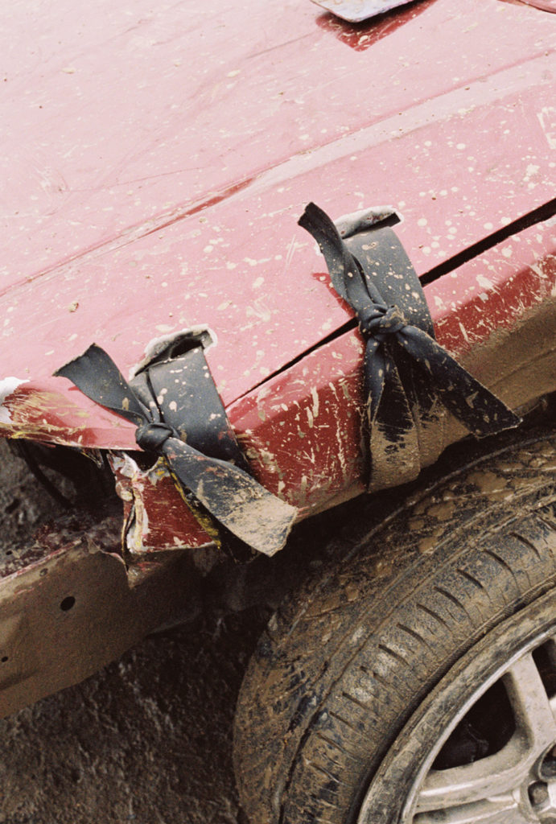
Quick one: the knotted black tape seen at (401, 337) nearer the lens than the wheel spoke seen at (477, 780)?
Yep

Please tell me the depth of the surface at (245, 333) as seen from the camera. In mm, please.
About 926 mm

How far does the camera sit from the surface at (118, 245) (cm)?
About 105.6 cm

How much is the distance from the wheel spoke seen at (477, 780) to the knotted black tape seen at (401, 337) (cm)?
About 50.1 cm

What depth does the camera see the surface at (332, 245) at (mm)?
About 915 mm

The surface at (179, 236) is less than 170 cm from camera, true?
Yep

